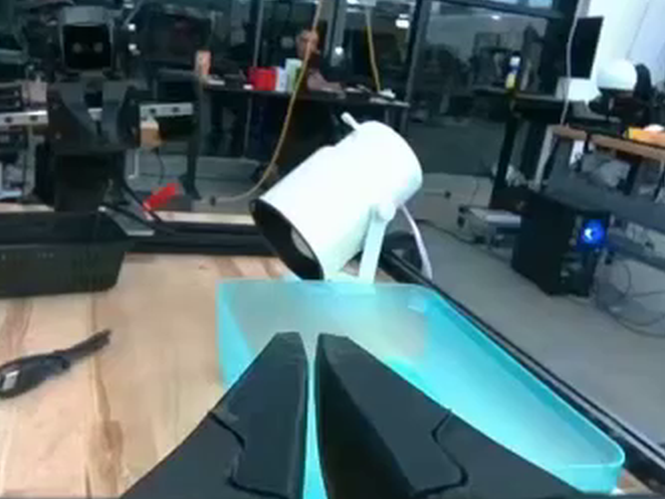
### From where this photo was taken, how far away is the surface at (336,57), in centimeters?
476.6 centimeters

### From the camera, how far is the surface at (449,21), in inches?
198.6 inches

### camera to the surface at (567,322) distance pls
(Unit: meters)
3.079 meters

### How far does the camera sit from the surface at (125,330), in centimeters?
54.6 centimeters

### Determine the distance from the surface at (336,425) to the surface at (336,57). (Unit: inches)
192.4 inches

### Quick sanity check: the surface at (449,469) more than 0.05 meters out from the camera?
yes

